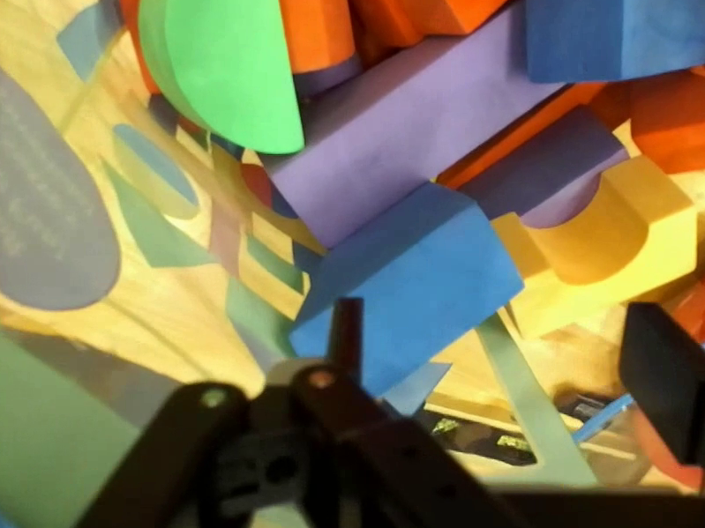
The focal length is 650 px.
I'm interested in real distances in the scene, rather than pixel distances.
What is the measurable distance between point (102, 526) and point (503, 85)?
0.679 ft

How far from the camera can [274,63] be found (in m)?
0.223

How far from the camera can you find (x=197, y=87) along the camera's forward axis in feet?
0.720

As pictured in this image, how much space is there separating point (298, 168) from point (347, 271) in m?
0.043

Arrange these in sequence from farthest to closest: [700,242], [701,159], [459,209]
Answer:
[700,242] → [701,159] → [459,209]

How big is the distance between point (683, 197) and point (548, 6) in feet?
0.295

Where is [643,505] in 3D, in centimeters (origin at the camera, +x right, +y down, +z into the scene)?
(4.1, 3.4, 9.0)

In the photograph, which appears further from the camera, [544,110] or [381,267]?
[544,110]

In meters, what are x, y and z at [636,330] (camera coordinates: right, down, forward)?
(0.070, 0.016, 0.156)

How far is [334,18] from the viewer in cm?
23.1

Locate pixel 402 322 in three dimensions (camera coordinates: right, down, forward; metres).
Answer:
(0.017, 0.019, 0.216)

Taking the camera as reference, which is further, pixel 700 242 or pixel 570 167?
pixel 700 242

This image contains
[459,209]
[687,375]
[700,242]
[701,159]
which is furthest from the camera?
[700,242]

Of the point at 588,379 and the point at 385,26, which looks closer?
the point at 385,26

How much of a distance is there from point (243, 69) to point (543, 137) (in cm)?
13.6

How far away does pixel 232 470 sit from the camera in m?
0.110

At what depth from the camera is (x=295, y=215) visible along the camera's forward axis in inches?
10.38

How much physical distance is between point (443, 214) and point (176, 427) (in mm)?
130

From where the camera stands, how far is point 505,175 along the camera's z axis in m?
0.281

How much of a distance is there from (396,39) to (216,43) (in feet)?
0.250

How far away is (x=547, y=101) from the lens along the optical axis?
0.900ft

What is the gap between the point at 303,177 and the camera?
0.241 m

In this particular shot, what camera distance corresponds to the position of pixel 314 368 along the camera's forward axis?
12.2 centimetres
